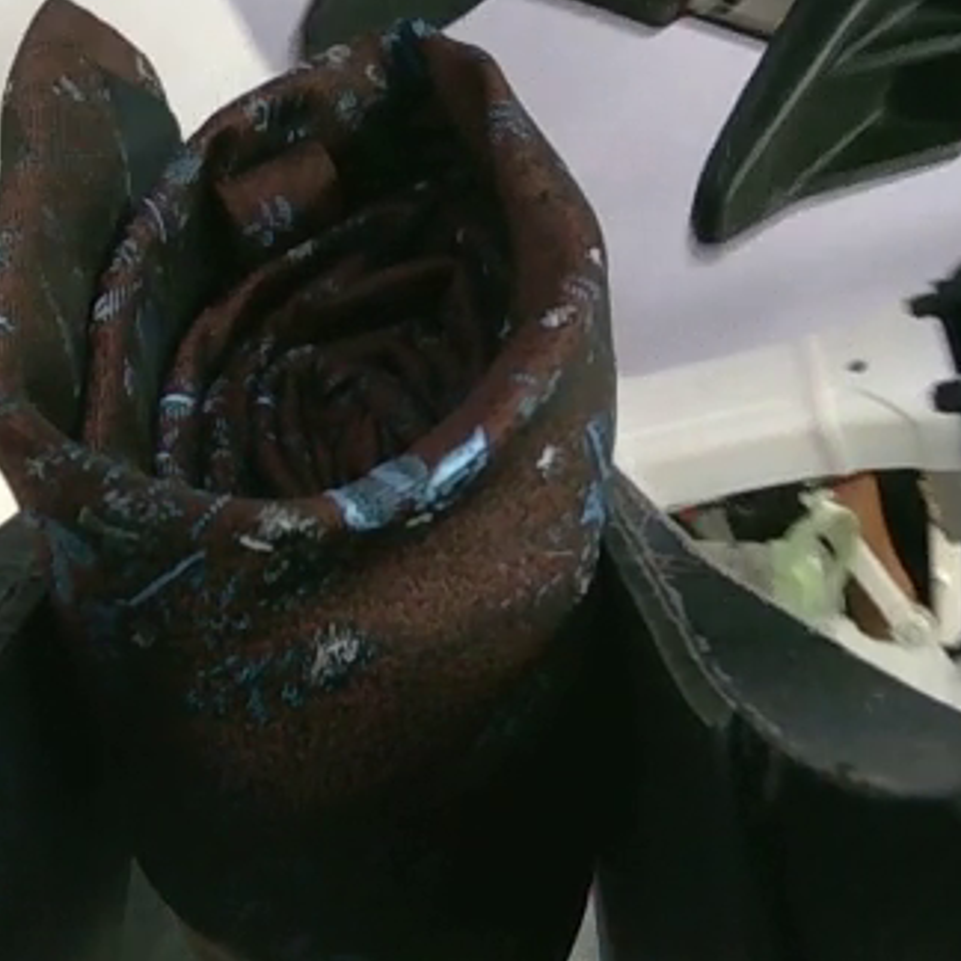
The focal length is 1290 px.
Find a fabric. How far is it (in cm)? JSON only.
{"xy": [292, 381], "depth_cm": 12.0}
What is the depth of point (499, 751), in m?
0.102
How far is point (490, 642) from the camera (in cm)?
9.5
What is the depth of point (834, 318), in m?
0.904
